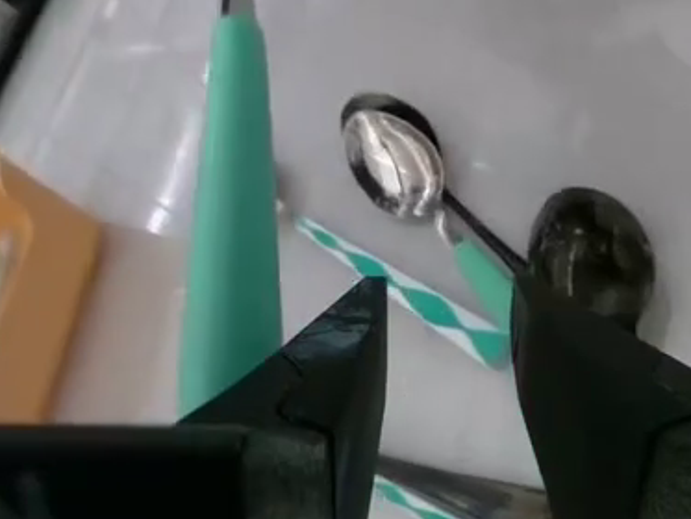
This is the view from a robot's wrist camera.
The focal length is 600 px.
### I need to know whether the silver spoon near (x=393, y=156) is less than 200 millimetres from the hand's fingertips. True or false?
true

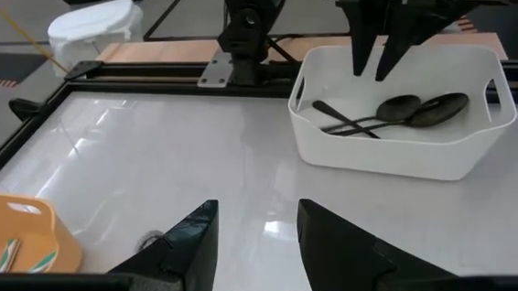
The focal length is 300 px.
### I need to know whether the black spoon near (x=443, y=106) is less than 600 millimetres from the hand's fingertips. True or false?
true

